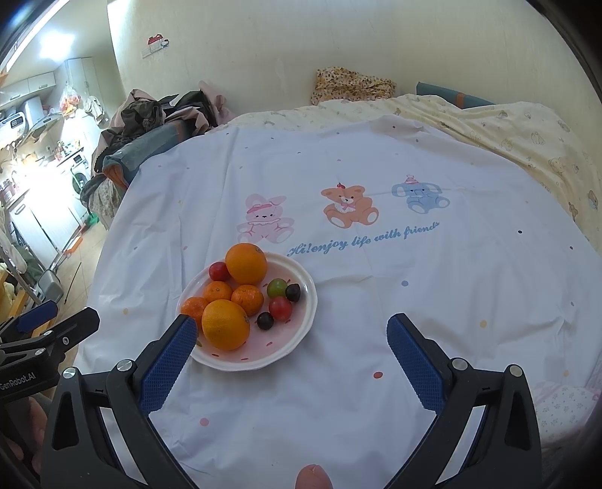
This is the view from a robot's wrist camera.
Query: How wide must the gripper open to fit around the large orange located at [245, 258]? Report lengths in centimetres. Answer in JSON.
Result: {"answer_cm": 5.5}
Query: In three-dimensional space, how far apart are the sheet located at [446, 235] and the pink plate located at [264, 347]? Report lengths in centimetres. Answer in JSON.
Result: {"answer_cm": 33.9}
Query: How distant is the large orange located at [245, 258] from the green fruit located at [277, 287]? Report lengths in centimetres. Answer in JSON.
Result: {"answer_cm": 5.8}
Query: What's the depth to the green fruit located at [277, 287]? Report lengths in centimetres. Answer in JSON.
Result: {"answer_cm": 31.3}
